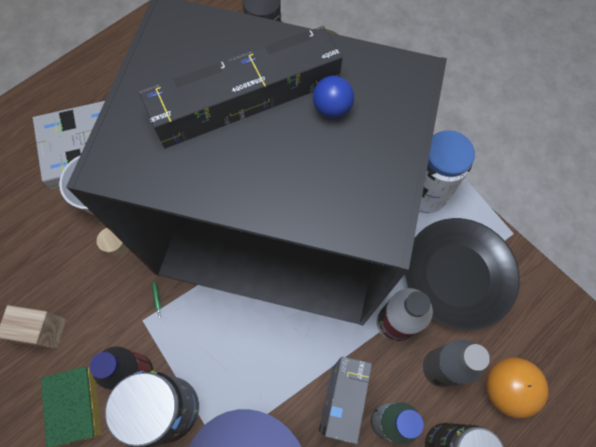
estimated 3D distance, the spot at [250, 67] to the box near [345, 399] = 360 mm.
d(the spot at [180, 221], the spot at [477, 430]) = 509 mm.
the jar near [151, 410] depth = 562 mm.
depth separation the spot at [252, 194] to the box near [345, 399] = 76 mm.
